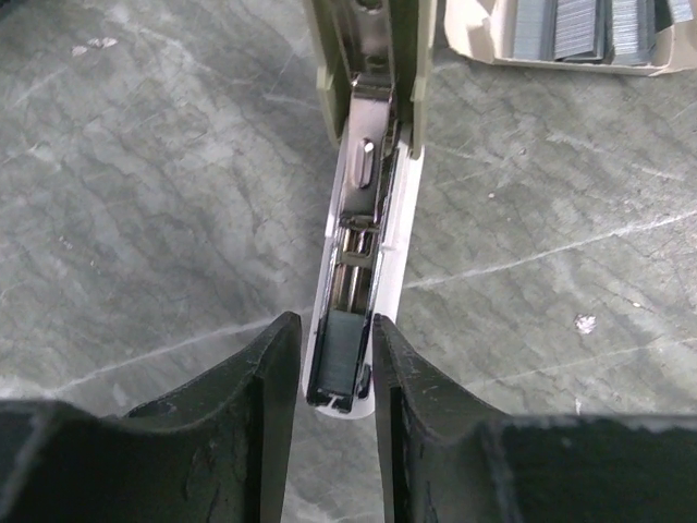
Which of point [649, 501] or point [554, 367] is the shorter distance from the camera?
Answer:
In the depth comparison of point [649, 501] and point [554, 367], the closer one is point [649, 501].
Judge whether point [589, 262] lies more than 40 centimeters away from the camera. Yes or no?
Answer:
No.
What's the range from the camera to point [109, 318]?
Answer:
The z-distance from the camera to point [109, 318] is 19.4 centimeters.
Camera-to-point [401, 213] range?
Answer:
Along the camera's viewing axis, point [401, 213] is 15.5 centimeters out.
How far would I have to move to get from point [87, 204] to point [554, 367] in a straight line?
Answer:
In the real scene, point [87, 204] and point [554, 367] are separated by 19.4 centimeters, point to point.
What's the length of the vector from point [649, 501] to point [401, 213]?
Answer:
A straight line from point [649, 501] to point [401, 213] would be 12.9 centimeters long.
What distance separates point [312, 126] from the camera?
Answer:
Judging by eye, point [312, 126] is 17.9 centimeters from the camera.
